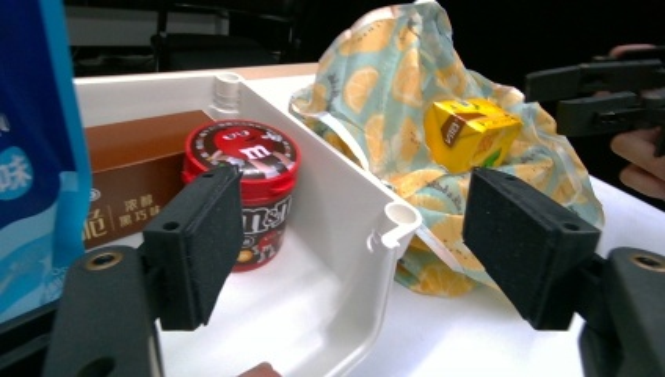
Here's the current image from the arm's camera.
**From this vantage point, how far off is point [129, 193]?**
20.1cm

**Depth estimate for point [568, 259], please.**
7.2cm

**Please report the distance between the lens and point [148, 206].**
21.4cm

**Of the two, point [44, 146] and point [620, 255], which is closest to the camera?**
point [620, 255]

**Need depth of point [201, 336] from the camera.**
18.0cm

**Please determine how far apart point [620, 255] and point [397, 33] are.**
21.0cm

**What is the direct line distance between point [44, 146] and point [201, 336]?**
11.6cm

